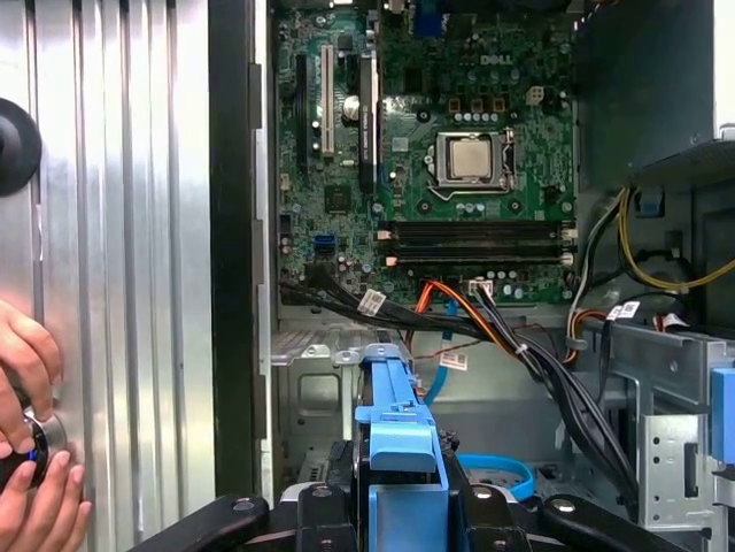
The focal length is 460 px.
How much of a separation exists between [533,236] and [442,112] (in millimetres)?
126

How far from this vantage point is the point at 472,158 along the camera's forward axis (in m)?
0.370

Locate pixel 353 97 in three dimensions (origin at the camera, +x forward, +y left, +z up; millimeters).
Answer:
(364, 10, 149)

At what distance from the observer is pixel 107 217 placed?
1.279ft

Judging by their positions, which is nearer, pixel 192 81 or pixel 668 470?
pixel 668 470

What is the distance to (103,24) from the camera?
38.6cm

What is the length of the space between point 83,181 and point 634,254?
478mm

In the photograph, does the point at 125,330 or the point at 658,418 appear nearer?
the point at 658,418

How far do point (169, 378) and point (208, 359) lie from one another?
3.8 centimetres

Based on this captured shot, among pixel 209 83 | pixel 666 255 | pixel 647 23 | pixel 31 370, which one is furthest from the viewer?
pixel 666 255

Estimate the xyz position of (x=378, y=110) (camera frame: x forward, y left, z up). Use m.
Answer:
(0.307, -0.008, 0.116)

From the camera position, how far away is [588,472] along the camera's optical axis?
1.196 feet

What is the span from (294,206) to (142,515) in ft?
0.990

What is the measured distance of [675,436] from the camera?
0.232 meters

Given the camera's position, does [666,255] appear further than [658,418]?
Yes

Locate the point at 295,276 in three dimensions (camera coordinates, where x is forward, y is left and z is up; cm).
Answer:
(36.9, 5.7, 0.5)

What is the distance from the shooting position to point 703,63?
242 millimetres

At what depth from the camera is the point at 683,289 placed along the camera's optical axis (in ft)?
1.082

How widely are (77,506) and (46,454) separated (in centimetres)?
5.2

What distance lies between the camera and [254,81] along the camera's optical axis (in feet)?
0.722

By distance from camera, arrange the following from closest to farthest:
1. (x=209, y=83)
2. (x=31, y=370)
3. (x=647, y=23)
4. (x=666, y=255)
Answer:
(x=209, y=83) → (x=647, y=23) → (x=31, y=370) → (x=666, y=255)

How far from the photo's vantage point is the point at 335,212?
1.216ft

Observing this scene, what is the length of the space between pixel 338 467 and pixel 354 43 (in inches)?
13.64
